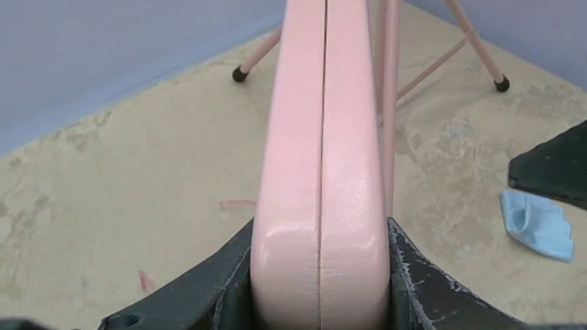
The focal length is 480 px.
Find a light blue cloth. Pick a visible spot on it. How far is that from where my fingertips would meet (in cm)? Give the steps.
Where the fingertips would meet: pixel (327, 227), depth ≈ 14.8 cm
Light blue cloth: pixel (538, 227), depth ≈ 52.6 cm
Forward = object depth - fingertip depth = 52.6 - 14.8 = 37.8 cm
Right of the fingertips ≈ 21.1 cm
Down from the fingertips ≈ 6.2 cm
Distance = √(forward² + right² + down²) = √(37.8² + 21.1² + 6.2²) = 43.7 cm
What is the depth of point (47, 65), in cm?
59.8
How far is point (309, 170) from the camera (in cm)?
10.9
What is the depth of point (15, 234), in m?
0.499
